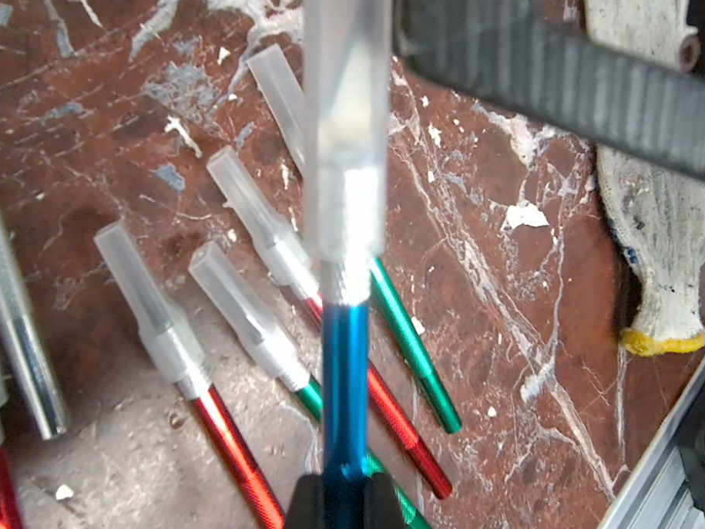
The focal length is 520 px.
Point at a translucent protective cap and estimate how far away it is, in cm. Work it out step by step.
Pixel: (164, 328)
Opposite edges: (111, 224), (197, 396)
Size in pixels = sqrt((197 - 111)^2 + (396 - 224)^2) = 192 px
Real size ≈ 4.7 cm
Distance = focal length * real size / size in pixels = 520 * 4.7 / 192 = 12.7 cm
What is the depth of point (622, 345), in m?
0.27
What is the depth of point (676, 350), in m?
0.28
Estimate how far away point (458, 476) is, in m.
0.20
